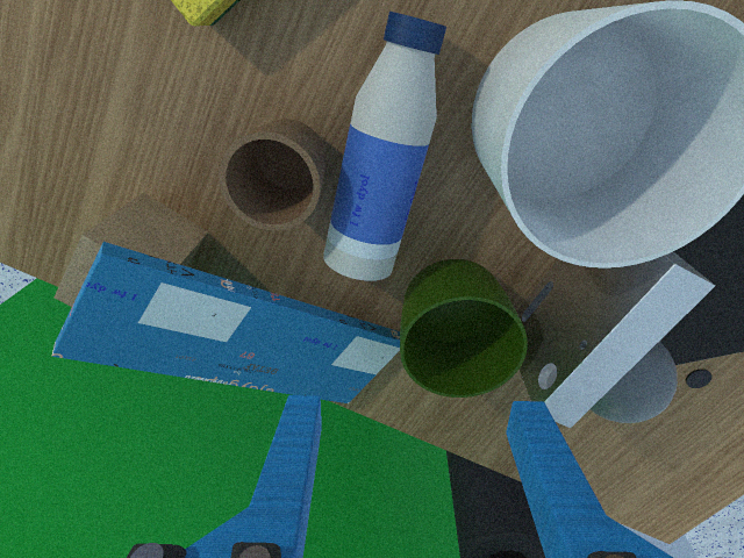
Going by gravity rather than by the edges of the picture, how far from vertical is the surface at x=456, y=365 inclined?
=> 4 degrees.
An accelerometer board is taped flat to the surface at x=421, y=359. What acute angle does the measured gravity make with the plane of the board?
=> 3 degrees.
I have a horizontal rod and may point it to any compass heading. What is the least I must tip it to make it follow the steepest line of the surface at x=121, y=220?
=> 90 degrees.
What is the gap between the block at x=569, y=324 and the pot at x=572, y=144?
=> 1.1 centimeters.
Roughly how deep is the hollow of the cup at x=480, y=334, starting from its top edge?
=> 5.4 centimeters.
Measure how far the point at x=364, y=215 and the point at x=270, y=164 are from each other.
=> 7.7 centimeters.
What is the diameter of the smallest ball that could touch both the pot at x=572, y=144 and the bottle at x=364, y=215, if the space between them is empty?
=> 2.3 centimeters.
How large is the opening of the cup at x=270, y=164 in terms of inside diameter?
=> 4.6 centimeters.
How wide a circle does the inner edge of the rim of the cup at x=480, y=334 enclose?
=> 7.4 centimeters.
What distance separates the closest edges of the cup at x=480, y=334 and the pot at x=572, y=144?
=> 4.9 centimeters.
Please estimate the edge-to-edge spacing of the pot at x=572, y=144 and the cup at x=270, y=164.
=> 8.7 centimeters.
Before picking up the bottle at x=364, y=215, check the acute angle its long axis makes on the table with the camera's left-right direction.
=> 77 degrees.
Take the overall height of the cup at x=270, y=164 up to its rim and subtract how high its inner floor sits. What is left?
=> 5.2 centimeters.
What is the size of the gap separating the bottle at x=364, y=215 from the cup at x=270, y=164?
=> 0.9 centimeters.
